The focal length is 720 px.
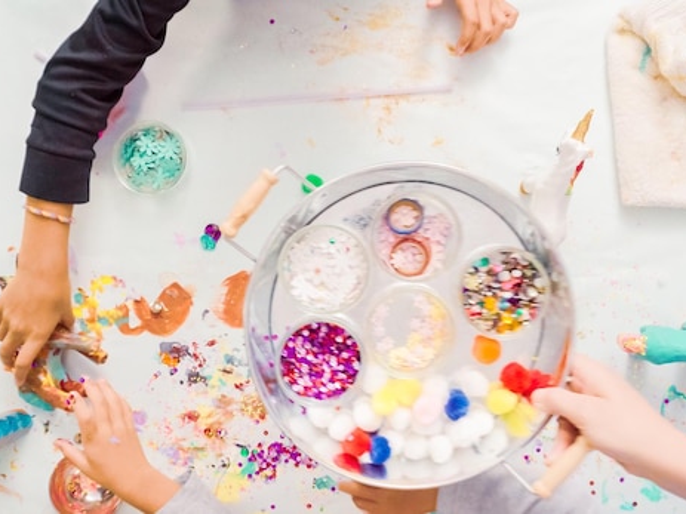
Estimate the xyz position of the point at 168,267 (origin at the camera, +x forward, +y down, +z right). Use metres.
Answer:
(0.92, 0.01, -0.22)

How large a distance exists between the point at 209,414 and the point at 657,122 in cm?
67

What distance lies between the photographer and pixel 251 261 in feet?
2.98

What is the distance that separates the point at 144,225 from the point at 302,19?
33 centimetres

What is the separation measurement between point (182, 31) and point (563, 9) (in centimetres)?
49

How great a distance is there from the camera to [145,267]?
92cm

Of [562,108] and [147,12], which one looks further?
[562,108]

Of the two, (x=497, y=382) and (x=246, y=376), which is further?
(x=246, y=376)

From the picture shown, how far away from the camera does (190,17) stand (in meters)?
0.93

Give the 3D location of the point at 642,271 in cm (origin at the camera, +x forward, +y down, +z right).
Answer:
(91, 2, 38)

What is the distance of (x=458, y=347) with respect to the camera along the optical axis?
0.79m

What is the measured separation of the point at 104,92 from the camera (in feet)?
2.60

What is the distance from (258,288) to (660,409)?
543 mm

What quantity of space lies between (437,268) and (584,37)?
378 mm

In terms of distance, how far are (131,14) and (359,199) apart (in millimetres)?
304

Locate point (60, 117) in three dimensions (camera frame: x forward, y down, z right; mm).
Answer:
(779, -147, -298)

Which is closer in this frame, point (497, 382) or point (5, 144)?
point (497, 382)

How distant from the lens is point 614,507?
90cm

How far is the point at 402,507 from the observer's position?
0.80 m

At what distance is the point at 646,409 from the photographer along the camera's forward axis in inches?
24.7

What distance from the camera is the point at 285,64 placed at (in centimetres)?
92
